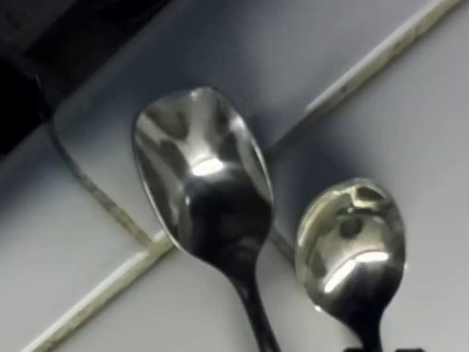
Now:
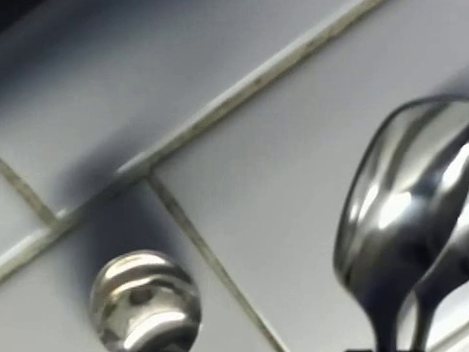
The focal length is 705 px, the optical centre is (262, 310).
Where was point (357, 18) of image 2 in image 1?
[445, 13]
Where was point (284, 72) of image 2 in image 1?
[371, 77]
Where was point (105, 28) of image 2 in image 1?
[187, 53]
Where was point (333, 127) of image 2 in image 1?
[428, 129]
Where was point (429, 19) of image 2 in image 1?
out of view
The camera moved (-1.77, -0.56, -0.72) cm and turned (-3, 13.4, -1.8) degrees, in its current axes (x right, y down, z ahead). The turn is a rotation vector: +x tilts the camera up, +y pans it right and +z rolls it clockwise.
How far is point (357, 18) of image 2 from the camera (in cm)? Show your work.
Same point in image 1: (445, 13)
Lens distortion: small
With the camera's turn undone = (445, 13) rotated by (3, -13.4, 1.8) degrees = (288, -17)
Parallax in x = 288 - 357 = -69 px
Pixels from centre = 288 - 262 = 26 px
Depth = (focal length × move right - pixels from centre × move ahead) / parallax = (705 × (-1.77) - 26 × (-0.72)) / (-69) = (-1247.85 - (-18.72)) / (-69) = -1229.13 / (-69) = 17.8 cm
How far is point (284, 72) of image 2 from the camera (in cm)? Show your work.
Same point in image 1: (371, 77)
Lens distortion: small
With the camera's turn undone = (371, 77) rotated by (3, -13.4, 1.8) degrees = (214, 39)
Parallax in x = 214 - 284 = -70 px
Pixels from centre = 214 - 262 = -48 px
Depth = (focal length × move right - pixels from centre × move ahead) / parallax = (705 × (-1.77) - (-48) × (-0.72)) / (-70) = (-1247.85 - 34.56) / (-70) = -1282.41 / (-70) = 18.3 cm
